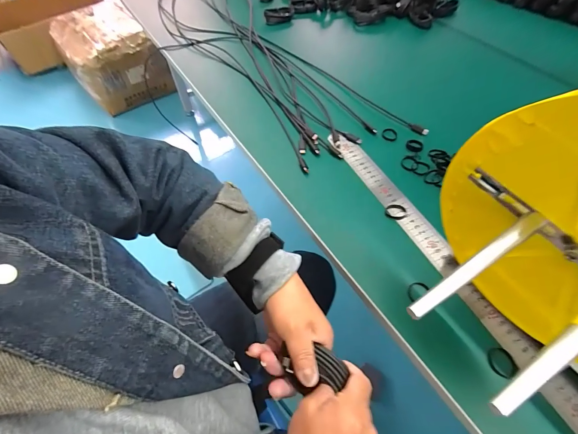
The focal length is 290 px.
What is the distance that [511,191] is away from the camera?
211 millimetres

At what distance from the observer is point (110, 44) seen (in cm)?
163.9

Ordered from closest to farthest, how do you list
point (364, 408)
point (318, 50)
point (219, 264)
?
point (364, 408)
point (219, 264)
point (318, 50)

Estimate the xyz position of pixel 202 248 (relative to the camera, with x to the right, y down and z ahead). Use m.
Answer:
(-0.087, 0.031, 0.295)

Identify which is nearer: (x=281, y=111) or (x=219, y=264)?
(x=219, y=264)

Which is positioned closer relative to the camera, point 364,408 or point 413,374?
point 364,408

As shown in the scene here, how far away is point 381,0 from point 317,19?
0.540ft

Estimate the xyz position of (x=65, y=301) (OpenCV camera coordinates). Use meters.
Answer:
(-0.104, 0.039, 0.138)

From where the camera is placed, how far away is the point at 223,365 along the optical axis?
0.23 meters

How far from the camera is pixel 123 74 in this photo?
1.72 m

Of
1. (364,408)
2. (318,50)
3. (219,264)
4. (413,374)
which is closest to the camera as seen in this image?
(364,408)

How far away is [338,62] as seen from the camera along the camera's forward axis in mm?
803

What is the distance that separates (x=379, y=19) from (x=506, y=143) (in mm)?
717

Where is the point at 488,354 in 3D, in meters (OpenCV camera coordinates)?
(0.208, 0.143, 0.306)

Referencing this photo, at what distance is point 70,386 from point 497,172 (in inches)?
11.22

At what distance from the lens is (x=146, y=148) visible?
28.6cm

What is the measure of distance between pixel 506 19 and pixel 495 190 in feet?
2.93

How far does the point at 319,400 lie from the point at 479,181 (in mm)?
224

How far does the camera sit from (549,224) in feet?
0.66

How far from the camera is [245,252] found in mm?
297

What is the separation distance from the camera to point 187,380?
195 millimetres

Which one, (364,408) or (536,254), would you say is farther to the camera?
(364,408)

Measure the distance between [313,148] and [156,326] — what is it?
14.60 inches
